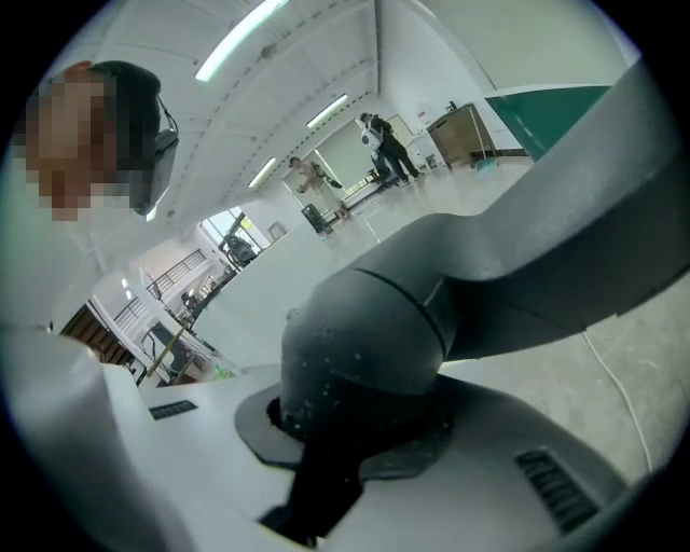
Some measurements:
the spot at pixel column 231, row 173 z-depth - 319.7 cm
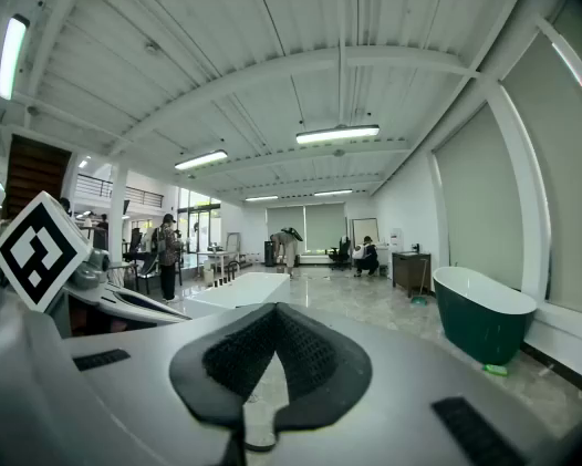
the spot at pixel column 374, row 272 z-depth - 479.9 cm
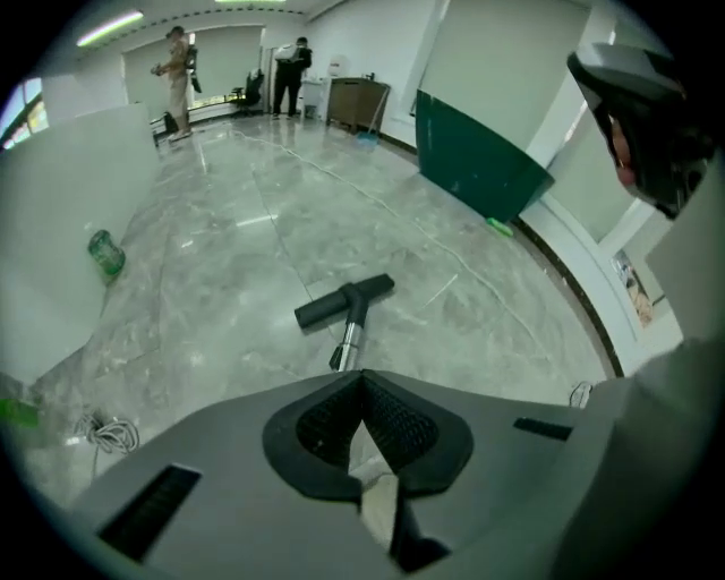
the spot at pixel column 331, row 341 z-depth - 36.7 cm
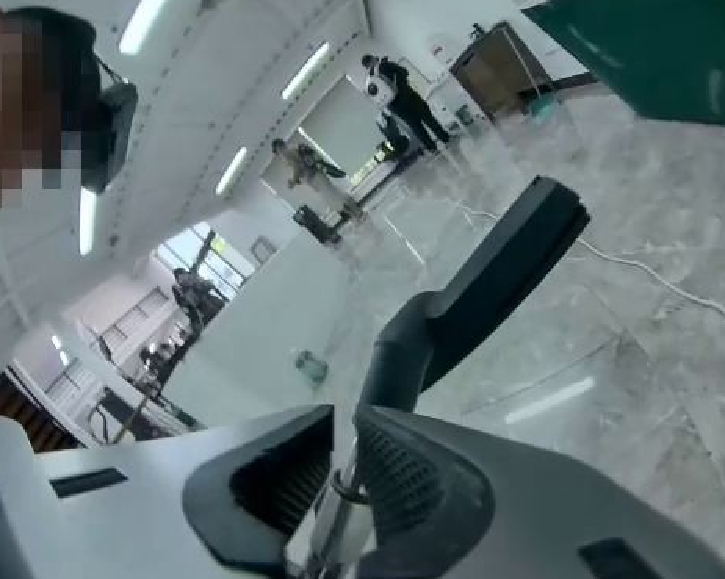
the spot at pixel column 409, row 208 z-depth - 212.8 cm
